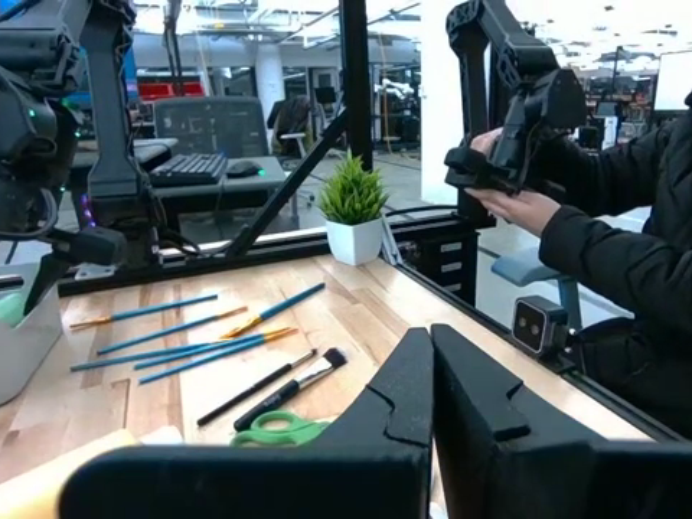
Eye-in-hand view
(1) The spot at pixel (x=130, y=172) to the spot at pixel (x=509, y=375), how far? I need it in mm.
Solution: 689 millimeters
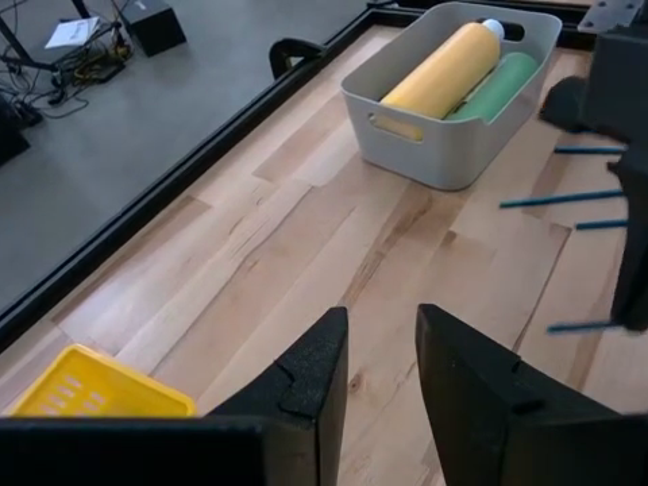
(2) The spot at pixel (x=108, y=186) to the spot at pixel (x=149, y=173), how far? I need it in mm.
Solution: 192 millimeters
